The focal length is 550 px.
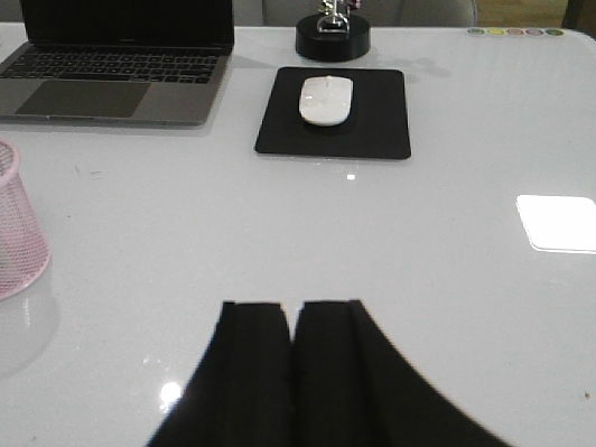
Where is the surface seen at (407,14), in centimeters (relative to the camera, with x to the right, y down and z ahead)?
(18.7, -35.8, 93.5)

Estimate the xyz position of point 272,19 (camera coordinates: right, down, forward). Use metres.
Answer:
(-0.046, -0.376, 1.001)

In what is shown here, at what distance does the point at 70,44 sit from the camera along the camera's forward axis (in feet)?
2.525

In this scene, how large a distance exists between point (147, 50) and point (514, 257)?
1.809ft

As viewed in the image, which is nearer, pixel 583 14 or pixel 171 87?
pixel 171 87

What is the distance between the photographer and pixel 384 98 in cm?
66.3

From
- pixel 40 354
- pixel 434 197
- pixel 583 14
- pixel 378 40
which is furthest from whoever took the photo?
pixel 583 14

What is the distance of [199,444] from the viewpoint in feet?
0.241

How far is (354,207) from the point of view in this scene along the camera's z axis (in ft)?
1.665

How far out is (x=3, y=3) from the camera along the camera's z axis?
1101 millimetres

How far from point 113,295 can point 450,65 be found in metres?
0.530

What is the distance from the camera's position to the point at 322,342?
0.103 metres

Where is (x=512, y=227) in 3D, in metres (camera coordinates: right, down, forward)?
(0.186, 0.003, 0.486)

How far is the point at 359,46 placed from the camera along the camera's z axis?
74.7 centimetres

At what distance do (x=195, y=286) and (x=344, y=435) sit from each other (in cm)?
36.5

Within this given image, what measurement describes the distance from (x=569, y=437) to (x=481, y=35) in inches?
24.42

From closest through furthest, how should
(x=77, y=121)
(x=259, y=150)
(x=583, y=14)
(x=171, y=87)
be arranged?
(x=259, y=150) → (x=77, y=121) → (x=171, y=87) → (x=583, y=14)

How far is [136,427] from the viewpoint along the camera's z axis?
347mm

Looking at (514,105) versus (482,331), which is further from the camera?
(514,105)

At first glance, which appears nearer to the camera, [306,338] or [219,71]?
[306,338]

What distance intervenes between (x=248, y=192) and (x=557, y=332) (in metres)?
0.282

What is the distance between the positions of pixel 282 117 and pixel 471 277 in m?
0.293

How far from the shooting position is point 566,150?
0.577m
